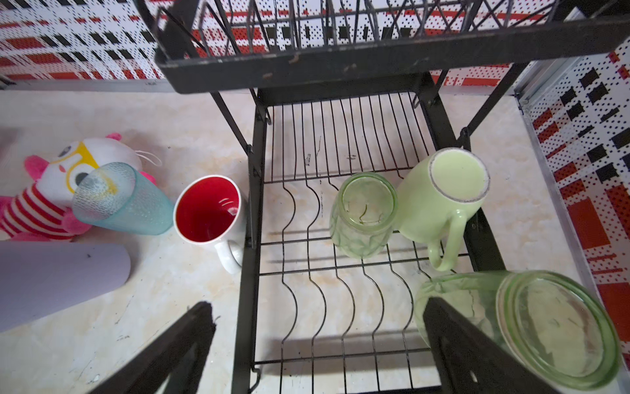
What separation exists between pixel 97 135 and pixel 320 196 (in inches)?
18.25

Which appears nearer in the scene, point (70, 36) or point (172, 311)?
point (172, 311)

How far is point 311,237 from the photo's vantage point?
0.326m

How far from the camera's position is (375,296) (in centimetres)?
29.0

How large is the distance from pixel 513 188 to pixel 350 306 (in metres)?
0.303

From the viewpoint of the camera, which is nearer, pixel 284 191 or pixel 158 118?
pixel 284 191

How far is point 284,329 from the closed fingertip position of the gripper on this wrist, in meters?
0.224

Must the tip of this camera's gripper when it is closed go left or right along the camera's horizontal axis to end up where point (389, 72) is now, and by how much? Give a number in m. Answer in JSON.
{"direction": "right", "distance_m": 0.041}

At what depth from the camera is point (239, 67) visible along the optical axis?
0.121 m

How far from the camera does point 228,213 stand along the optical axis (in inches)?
13.16

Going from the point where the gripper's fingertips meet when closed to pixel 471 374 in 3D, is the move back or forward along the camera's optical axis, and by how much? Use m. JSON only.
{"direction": "back", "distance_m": 0.018}

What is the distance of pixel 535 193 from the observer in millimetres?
338

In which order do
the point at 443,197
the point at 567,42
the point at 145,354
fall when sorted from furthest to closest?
the point at 443,197 > the point at 567,42 > the point at 145,354

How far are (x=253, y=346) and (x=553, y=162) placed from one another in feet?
1.860

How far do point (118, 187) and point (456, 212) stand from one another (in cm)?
43.3

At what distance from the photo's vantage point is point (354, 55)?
0.119m

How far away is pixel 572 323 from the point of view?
13.6 cm

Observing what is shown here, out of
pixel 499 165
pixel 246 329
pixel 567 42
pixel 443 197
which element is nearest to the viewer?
pixel 567 42

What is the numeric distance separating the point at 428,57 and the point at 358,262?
0.800 feet

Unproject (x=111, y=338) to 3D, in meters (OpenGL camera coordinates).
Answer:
(-0.275, -0.180, -0.294)

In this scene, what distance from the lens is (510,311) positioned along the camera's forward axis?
0.460ft

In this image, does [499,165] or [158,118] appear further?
[158,118]

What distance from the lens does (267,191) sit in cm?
36.3

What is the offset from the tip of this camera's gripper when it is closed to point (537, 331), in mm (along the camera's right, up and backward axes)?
(135, -29, -40)

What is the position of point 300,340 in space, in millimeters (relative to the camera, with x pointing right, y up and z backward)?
(-21, -172, -277)

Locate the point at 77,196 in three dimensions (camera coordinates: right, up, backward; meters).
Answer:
(-0.297, -0.004, -0.272)

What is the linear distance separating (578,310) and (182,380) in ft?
0.727
